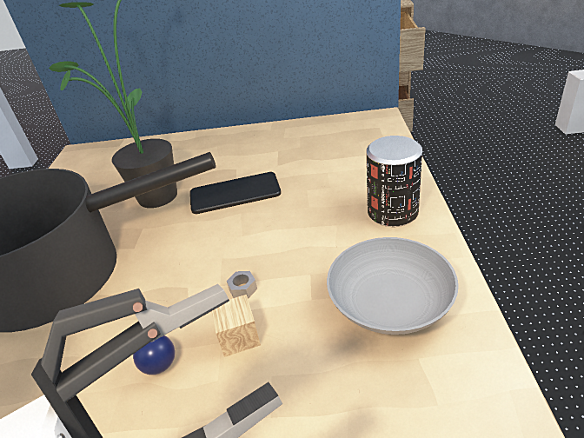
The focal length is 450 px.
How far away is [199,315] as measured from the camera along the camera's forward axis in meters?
0.235

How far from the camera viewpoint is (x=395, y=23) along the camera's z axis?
884mm

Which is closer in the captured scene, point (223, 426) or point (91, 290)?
point (223, 426)

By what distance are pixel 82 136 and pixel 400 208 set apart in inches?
29.51

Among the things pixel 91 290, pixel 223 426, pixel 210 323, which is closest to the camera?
pixel 223 426

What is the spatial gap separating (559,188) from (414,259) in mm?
1663

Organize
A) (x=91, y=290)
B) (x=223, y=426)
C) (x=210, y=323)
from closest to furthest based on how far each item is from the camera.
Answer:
(x=223, y=426), (x=210, y=323), (x=91, y=290)

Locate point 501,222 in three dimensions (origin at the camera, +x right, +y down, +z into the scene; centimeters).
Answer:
(82.9, 1.2, 176.6)

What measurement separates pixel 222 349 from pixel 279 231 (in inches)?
8.58

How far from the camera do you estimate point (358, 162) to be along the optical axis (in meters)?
0.791

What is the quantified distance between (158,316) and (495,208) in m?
1.848

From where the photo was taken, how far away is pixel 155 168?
27.72 inches

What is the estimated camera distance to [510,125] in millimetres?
2355

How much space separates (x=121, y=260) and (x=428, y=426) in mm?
461

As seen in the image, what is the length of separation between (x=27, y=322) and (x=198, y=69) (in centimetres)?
58.2

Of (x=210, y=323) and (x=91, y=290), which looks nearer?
(x=210, y=323)

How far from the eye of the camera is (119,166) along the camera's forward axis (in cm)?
70.2

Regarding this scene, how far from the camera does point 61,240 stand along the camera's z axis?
543 millimetres

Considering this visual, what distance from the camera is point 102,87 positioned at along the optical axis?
666 millimetres

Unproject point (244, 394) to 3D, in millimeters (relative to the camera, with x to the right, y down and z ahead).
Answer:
(-48, 179, 463)

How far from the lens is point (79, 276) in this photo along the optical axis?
57.9 centimetres

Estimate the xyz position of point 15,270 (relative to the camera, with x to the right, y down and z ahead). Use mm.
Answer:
(-310, 58, 521)
